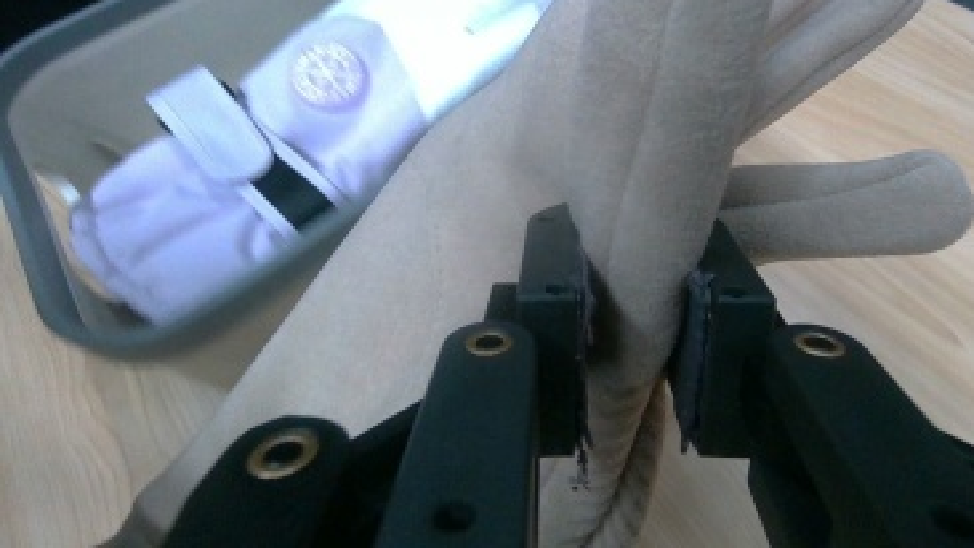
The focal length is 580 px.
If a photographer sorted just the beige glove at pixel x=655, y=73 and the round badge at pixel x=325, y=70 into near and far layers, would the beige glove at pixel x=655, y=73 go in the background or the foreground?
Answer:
the foreground
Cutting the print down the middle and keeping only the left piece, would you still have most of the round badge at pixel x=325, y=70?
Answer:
yes
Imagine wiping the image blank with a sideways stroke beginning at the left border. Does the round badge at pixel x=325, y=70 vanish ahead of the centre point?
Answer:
yes
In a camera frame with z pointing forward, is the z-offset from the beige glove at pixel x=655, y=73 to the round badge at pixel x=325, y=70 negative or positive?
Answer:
positive
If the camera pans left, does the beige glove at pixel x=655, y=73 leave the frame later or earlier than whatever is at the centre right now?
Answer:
earlier
